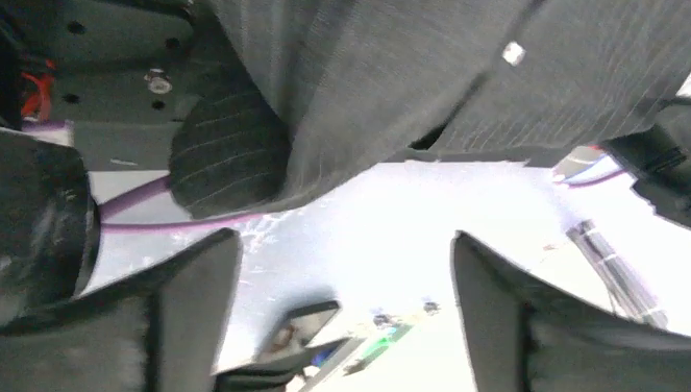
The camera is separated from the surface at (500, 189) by 21 inches.
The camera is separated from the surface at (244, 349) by 25 inches.
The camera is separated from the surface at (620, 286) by 31 inches.
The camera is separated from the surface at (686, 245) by 29 inches.
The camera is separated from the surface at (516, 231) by 28 inches.
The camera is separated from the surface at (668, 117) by 14 inches.
